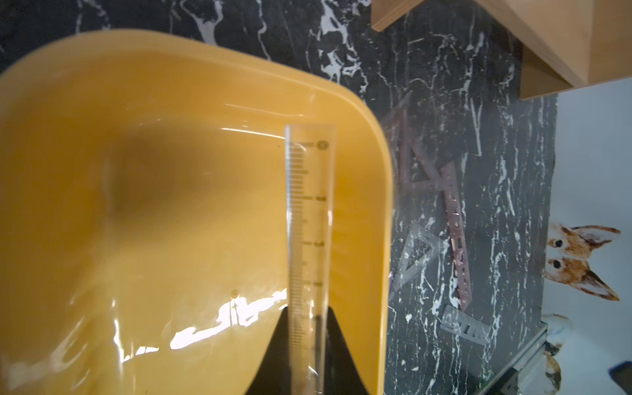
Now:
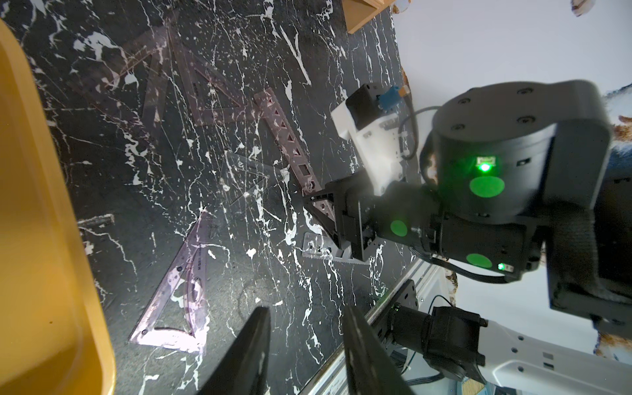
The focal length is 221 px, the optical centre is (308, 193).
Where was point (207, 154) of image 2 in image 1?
[401, 223]
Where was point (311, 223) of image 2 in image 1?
[452, 296]
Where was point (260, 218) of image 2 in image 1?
[420, 286]
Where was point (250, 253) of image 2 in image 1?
[407, 318]
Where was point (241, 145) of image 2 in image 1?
[422, 216]
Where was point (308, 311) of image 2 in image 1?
[432, 381]
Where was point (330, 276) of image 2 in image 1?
[454, 350]
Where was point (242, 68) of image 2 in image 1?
[438, 142]
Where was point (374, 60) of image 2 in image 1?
[534, 127]
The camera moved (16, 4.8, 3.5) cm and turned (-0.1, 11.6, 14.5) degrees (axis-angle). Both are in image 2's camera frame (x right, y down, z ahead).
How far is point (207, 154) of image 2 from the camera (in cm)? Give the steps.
Match in image 1: (401, 223)
Lens distortion: small
Without the rotation = (401, 223) rotated by (0.1, -11.6, -14.5) degrees = (356, 203)
Shift in x = 356 - 207 = 149 px
Pixels from centre = 356 - 308 = 48 px
Depth = (focal length * move right - pixels from centre * move ahead) / shift = (221 * 16 - 48 * 3.5) / 149 = (3536 - 168) / 149 = 3368 / 149 = 22.6 cm
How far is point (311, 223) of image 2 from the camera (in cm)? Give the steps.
Match in image 1: (452, 296)
Lens distortion: small
Without the rotation = (452, 296) rotated by (0.1, -11.6, -14.5) degrees = (413, 255)
Shift in x = 413 - 311 = 102 px
Pixels from centre = 413 - 308 = 105 px
Depth = (focal length * move right - pixels from centre * move ahead) / shift = (221 * 16 - 105 * 3.5) / 102 = (3536 - 367.5) / 102 = 3168.5 / 102 = 31.1 cm
